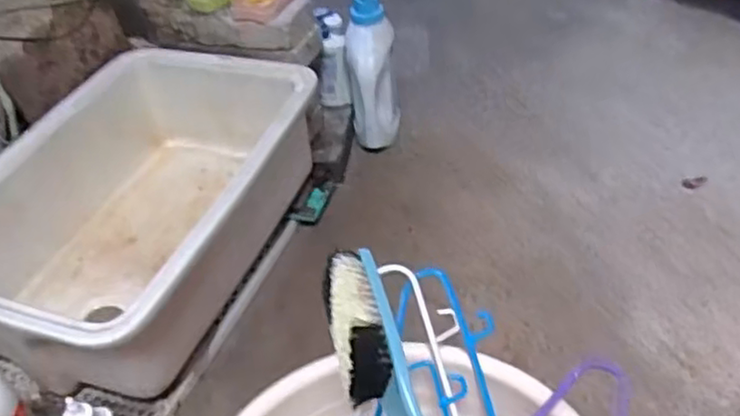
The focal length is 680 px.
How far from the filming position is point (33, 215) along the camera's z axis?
3.453 feet

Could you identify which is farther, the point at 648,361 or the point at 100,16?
the point at 100,16

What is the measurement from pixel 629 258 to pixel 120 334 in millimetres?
758

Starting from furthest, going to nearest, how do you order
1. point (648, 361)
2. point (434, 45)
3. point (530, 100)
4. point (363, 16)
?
point (434, 45)
point (530, 100)
point (363, 16)
point (648, 361)

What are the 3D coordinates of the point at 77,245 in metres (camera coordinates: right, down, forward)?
(-0.476, 0.061, 1.103)

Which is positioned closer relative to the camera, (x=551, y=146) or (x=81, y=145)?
(x=81, y=145)

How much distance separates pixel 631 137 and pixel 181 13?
2.832 feet

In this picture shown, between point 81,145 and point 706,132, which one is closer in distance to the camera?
point 81,145

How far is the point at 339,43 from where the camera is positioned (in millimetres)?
1305

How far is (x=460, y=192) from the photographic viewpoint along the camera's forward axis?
1232mm

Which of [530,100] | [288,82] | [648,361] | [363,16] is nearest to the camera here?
[648,361]

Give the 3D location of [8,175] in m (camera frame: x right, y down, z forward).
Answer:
(-0.540, -0.049, 1.012)

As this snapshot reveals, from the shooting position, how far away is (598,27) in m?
1.570

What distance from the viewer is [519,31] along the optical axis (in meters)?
1.585

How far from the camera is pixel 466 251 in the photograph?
1102 mm

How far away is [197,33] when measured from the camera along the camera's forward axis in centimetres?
119.6

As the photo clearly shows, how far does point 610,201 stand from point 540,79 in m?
0.383

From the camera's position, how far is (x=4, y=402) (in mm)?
792

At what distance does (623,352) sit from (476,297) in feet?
0.721

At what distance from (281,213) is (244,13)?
1.142 ft

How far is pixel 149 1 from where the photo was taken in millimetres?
1208

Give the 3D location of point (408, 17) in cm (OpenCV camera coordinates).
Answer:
(9.7, -47.1, 169.1)

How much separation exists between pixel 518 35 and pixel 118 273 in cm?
102.5
